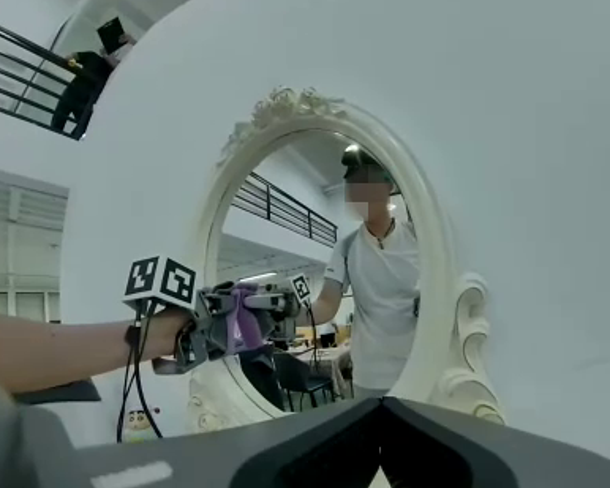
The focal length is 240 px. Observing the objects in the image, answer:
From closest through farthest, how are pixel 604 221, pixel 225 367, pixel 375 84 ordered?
1. pixel 604 221
2. pixel 375 84
3. pixel 225 367

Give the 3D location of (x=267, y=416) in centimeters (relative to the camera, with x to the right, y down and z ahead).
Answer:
(-9.2, 32.5, 40.7)

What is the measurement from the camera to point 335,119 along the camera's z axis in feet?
1.356

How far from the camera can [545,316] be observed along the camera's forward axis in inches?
8.05

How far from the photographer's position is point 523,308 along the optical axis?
224 mm

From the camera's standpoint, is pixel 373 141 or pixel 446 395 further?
pixel 373 141

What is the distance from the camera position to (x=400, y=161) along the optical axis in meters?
0.334

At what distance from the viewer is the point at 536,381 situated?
0.625 ft

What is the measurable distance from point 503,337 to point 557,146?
319 mm

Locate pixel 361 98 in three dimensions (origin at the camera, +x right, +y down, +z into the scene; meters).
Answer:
(0.086, -0.268, 0.409)

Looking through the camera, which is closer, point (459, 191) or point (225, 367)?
point (459, 191)

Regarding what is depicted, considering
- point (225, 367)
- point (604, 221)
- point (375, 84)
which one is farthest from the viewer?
point (225, 367)

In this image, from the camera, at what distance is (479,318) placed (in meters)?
0.252

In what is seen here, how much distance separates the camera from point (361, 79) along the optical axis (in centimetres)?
42.6

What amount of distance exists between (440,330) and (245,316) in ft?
1.231

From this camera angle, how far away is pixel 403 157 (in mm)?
333

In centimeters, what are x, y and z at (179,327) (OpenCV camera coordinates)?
(-18.7, 11.2, 33.6)

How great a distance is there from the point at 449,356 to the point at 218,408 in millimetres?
472

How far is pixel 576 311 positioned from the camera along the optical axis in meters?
0.181

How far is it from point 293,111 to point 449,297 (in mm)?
434

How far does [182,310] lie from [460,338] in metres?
0.386

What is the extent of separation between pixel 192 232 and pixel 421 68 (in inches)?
22.74

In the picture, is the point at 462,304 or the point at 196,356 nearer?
the point at 462,304
